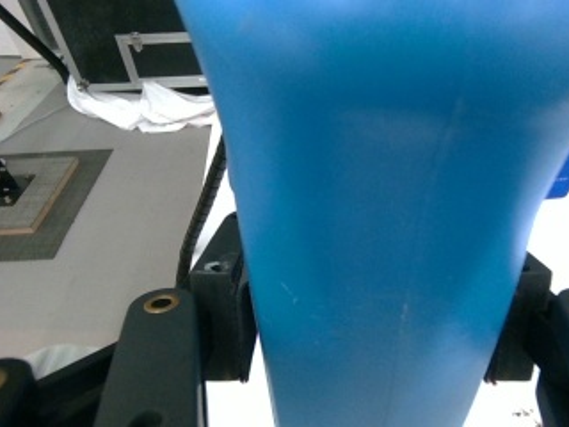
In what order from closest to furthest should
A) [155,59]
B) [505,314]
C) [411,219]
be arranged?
[411,219] < [505,314] < [155,59]

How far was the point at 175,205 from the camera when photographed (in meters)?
1.382

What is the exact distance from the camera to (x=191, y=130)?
173.6 cm

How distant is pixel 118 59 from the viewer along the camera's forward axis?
5.664 feet

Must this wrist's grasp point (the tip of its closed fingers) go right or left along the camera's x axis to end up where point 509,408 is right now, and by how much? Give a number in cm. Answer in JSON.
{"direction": "right", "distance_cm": 13.1}

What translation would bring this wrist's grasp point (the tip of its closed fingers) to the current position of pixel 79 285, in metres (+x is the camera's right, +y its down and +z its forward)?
(-0.607, 0.202, 1.050)

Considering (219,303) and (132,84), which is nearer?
(219,303)

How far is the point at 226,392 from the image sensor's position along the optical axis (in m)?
0.270

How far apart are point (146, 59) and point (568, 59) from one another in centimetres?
187.4

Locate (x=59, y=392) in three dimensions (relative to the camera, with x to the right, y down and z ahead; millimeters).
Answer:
(-36, 29, 65)

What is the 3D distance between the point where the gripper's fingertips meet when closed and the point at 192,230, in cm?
25.4

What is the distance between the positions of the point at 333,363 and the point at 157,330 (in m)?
0.031

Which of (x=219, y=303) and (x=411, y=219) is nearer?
(x=411, y=219)

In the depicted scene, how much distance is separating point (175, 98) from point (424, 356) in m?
1.787

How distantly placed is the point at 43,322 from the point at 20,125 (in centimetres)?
119.9

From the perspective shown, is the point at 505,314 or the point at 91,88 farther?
the point at 91,88

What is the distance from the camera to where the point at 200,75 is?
167.5 cm

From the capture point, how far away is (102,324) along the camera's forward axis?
3.483 feet

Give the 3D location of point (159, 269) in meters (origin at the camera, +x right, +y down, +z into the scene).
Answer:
(-0.368, 0.166, 1.178)

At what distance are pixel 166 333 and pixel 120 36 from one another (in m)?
1.869

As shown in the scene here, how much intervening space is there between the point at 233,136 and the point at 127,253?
1.283m

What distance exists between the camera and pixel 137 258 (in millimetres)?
1216

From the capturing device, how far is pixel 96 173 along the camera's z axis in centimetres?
155.6

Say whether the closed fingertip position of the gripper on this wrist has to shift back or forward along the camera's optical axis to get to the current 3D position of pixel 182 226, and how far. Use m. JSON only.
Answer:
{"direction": "forward", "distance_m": 1.190}

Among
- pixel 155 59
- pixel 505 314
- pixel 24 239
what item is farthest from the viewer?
pixel 155 59

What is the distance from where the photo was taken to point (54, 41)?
1.908 metres

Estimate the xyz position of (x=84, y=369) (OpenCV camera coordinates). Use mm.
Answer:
(-34, 27, 68)
